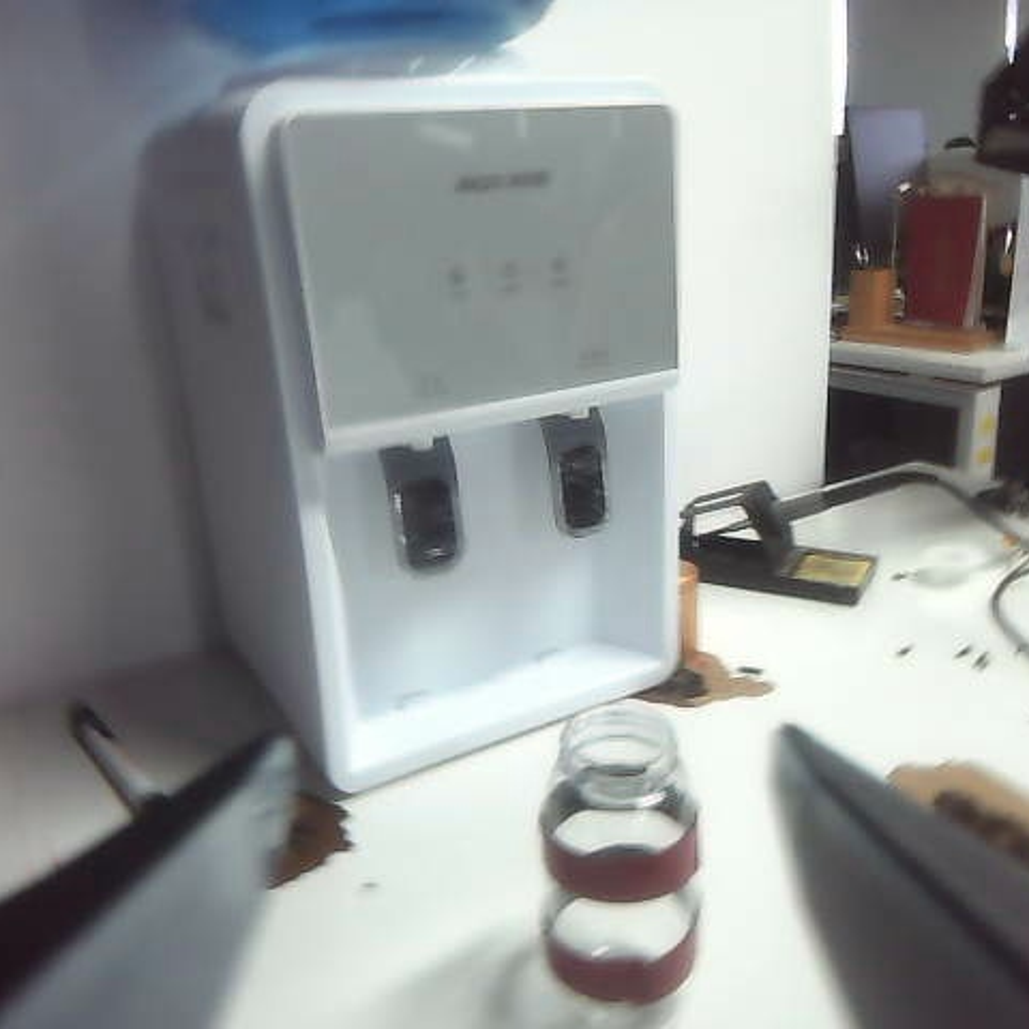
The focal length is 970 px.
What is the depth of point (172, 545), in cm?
75.5
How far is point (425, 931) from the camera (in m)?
0.482
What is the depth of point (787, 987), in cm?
43.2
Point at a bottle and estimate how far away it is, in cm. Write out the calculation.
Location: (618, 815)
Edge pixels: (545, 853), (697, 853)
Apparent span = 697 - 545 = 152 px
Real span ≈ 6.0 cm
Depth = focal length · real span / apparent span = 970 · 6.0 / 152 = 38.3 cm
